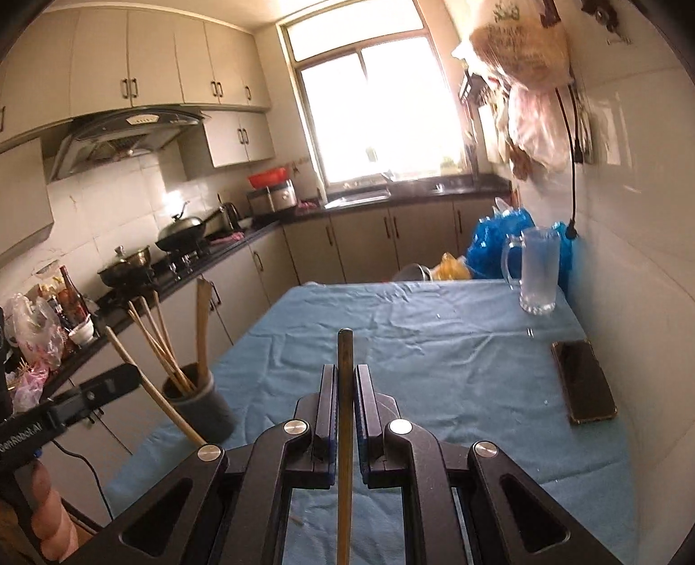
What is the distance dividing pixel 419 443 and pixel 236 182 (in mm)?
2366

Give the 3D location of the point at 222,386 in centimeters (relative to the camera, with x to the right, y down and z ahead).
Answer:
(-22.5, 18.5, 43.7)

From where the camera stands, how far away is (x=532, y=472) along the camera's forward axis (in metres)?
0.194

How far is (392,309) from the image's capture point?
1.876 feet

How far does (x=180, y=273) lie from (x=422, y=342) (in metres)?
1.150

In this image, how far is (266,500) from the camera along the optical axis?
0.046 metres

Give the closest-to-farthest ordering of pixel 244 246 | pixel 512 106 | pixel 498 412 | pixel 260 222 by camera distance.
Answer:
1. pixel 498 412
2. pixel 512 106
3. pixel 244 246
4. pixel 260 222

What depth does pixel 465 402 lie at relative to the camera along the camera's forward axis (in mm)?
317

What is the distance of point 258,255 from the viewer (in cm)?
154.8

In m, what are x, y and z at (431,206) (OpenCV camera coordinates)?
(0.456, -0.417, 1.429)

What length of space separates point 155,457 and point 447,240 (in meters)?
1.546

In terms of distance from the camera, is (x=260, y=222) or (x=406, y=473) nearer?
(x=406, y=473)

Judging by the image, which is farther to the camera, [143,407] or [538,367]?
[143,407]

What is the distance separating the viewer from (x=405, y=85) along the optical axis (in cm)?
164.9

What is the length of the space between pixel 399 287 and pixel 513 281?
0.907 ft

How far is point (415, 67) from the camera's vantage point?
155.2 centimetres

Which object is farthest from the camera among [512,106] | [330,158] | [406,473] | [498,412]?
[330,158]

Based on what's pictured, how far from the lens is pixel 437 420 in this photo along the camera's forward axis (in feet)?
0.996

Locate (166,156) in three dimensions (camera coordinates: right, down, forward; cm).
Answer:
(-119.6, -87.3, 142.8)

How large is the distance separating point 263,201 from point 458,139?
4.705ft

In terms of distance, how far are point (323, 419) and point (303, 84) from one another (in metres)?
2.503

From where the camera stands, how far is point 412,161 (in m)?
1.912

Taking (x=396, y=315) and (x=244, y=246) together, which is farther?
(x=244, y=246)
